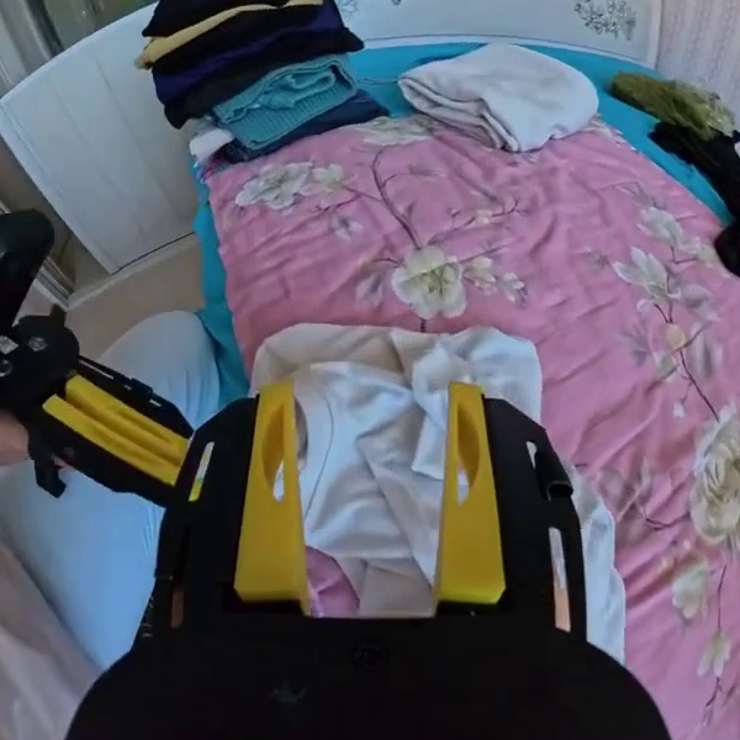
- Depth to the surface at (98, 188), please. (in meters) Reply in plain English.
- Approximately 1.222 meters.
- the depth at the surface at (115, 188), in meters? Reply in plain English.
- The surface at (115, 188) sits about 1.268 meters away.
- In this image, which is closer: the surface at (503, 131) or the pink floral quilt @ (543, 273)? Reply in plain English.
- The pink floral quilt @ (543, 273), I think.
